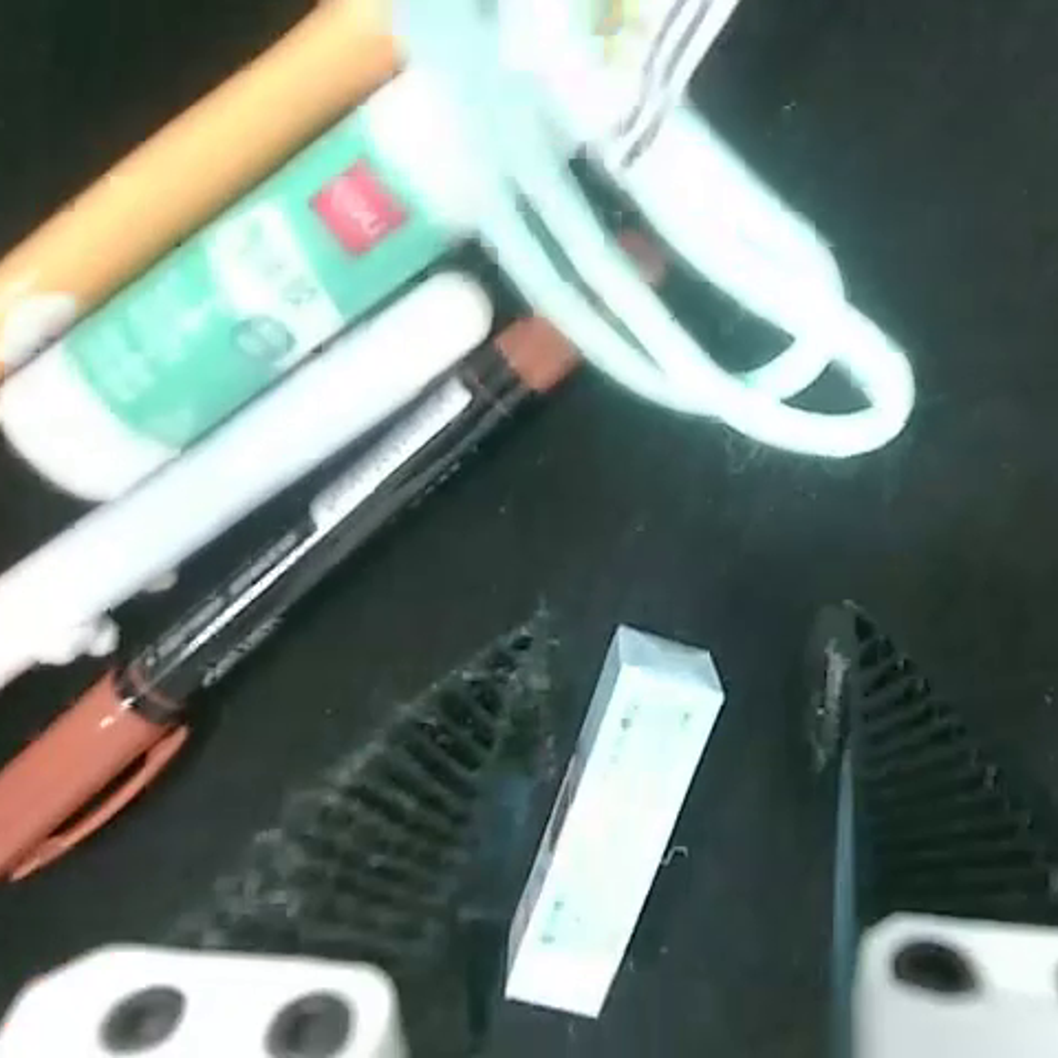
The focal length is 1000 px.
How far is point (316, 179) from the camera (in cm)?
12.3
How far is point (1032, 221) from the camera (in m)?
0.144
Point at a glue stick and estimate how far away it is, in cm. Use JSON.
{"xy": [212, 309], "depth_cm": 12.5}
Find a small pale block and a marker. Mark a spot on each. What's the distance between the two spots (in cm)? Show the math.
Small pale block: at (616, 816), depth ≈ 15.0 cm
Marker: at (234, 474), depth ≈ 13.6 cm
Difference across the image ≈ 7.2 cm
Depth difference = 15.0 - 13.6 = 1.4 cm
Total distance = √(difference across the image² + depth difference²) = √(7.2² + 1.4²) = 7.3 cm
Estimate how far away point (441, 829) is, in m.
0.097
